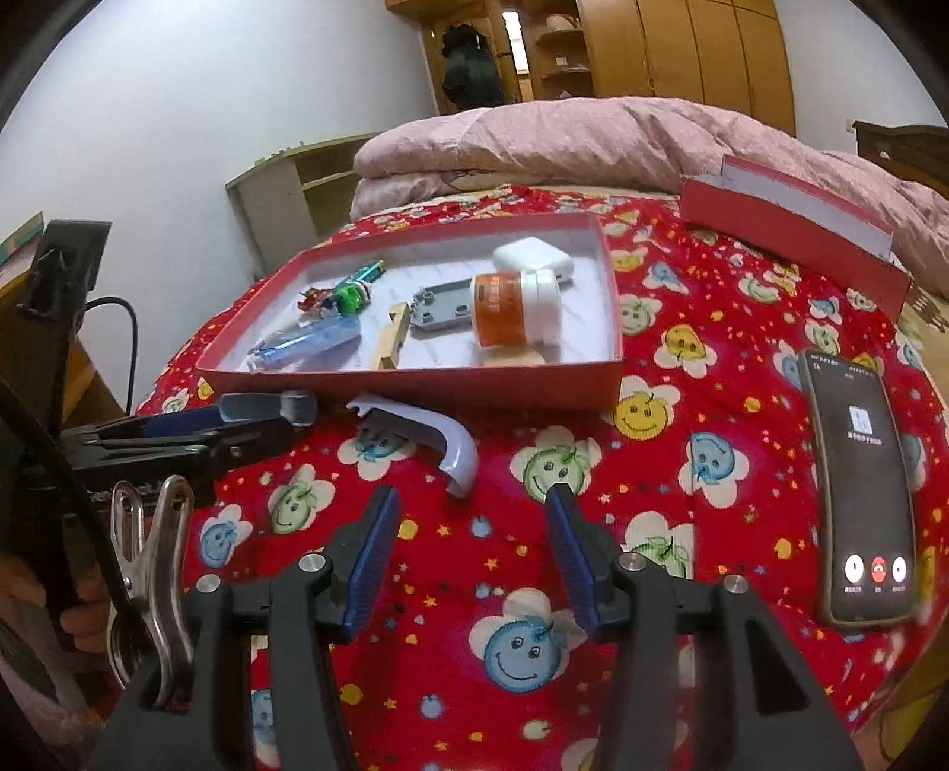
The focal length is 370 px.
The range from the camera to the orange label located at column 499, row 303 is 6.8 inches.
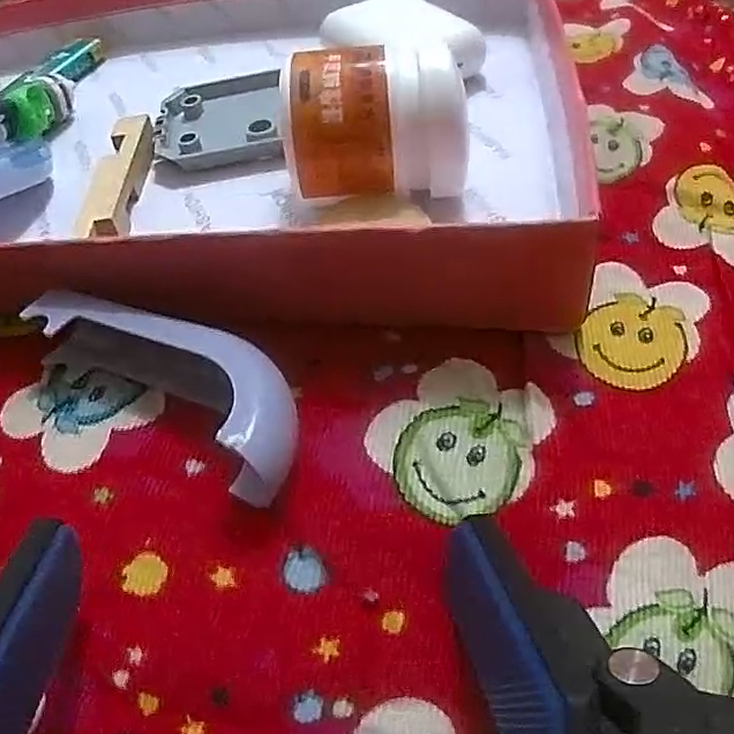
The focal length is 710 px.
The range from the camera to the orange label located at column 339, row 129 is 6.3 inches.
